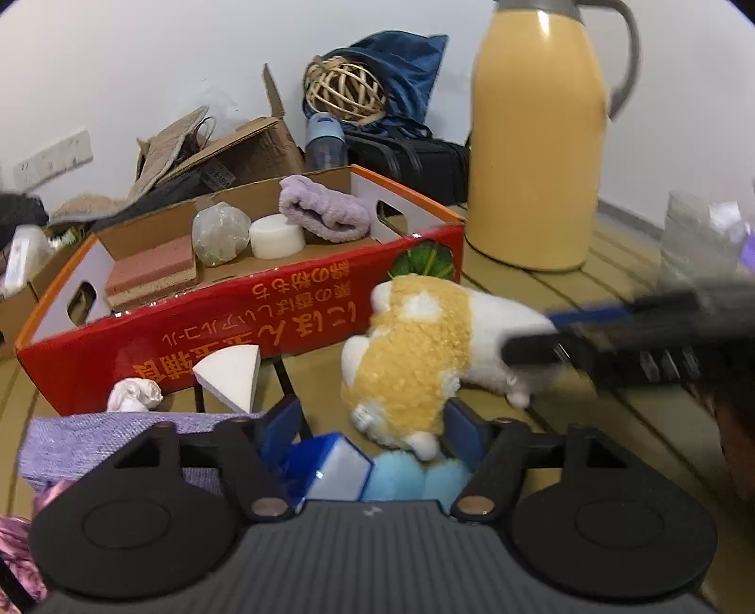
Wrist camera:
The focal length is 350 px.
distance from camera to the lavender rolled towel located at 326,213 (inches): 13.5
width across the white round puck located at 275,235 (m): 0.056
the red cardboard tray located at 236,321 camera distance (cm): 19.9
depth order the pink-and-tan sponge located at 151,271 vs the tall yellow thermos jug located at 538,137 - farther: pink-and-tan sponge
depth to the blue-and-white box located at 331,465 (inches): 4.3
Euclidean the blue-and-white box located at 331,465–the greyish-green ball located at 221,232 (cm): 29.0
